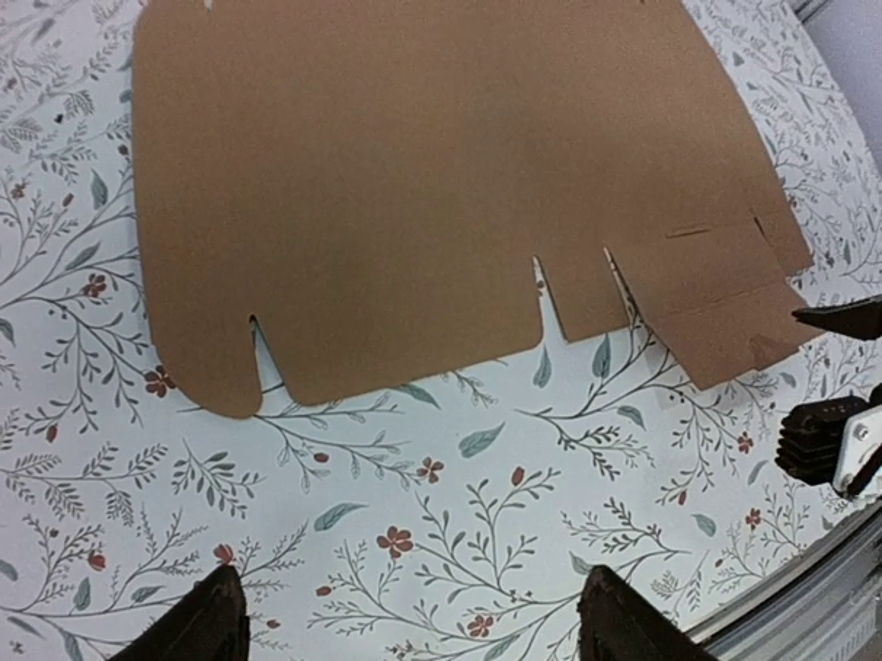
[INFO] approach-axis distance from the fingertips to the cardboard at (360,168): 26.4 cm
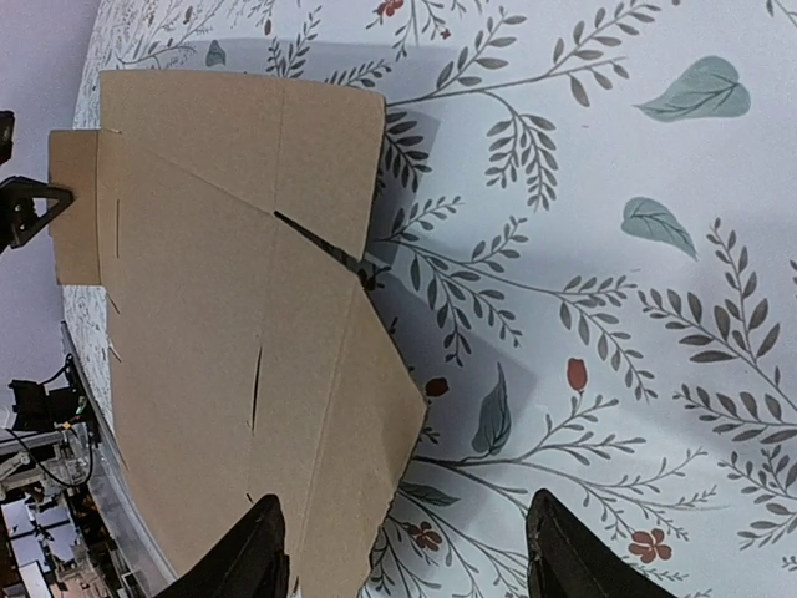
[INFO] approach-axis distance from the fingertips to the cardboard at (262,380): 10.3 cm
